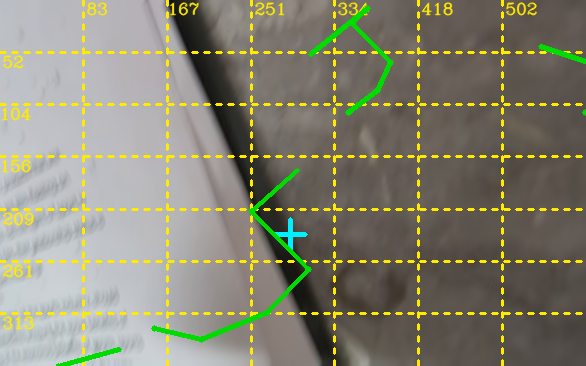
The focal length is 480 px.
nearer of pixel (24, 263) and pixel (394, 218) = Pixel (394, 218).
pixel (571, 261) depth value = 9.9 centimetres.
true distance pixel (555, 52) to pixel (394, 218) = 3.5 centimetres.
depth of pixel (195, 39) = 10.4 centimetres.
